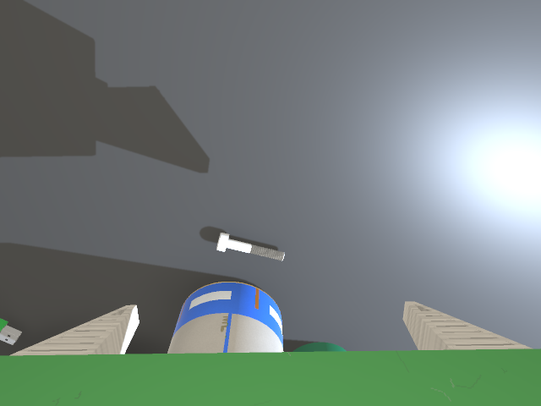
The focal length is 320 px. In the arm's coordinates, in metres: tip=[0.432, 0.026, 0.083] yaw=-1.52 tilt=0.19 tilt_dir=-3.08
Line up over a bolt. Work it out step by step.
Bolt: pixel (247, 248)
Spot straight below the gripper: (269, 212)
Gap right in the image ~ -0.014 m
Gap up in the image ~ -0.020 m
Image right, in the arm's axes = (cos(yaw), sin(yaw)) = (cos(-1.52), sin(-1.52)) = (0.051, -0.999)
Image up, in the arm's axes = (-sin(yaw), cos(yaw)) = (0.999, 0.051)
Move = gap right * image right + gap up * image up = -0.014 * (0.051, -0.999) + (-0.020) * (0.999, 0.051) = (-0.021, 0.013) m
Target = tip + move = (0.432, 0.026) + (-0.021, 0.013) = (0.411, 0.039) m
Length of the move = sqrt((-0.021)**2 + 0.013**2) = 0.025 m
Already lined up (within 0.02 m)? 0.025 >= 0.02, so no
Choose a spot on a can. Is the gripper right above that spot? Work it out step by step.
Can: pixel (228, 320)
Spot straight below the gripper: (269, 212)
Gap right in the image ~ -0.025 m
Gap up in the image ~ -0.051 m
Image right, in the arm's axes = (cos(yaw), sin(yaw)) = (cos(-1.52), sin(-1.52)) = (0.051, -0.999)
Image up, in the arm's axes = (-sin(yaw), cos(yaw)) = (0.999, 0.051)
Move = gap right * image right + gap up * image up = -0.025 * (0.051, -0.999) + (-0.051) * (0.999, 0.051) = (-0.052, 0.022) m
Target = tip + move = (0.432, 0.026) + (-0.052, 0.022) = (0.380, 0.048) m
Length of the move = sqrt((-0.052)**2 + 0.022**2) = 0.056 m
Lined up (within 0.02 m)? 0.056 >= 0.02, so no
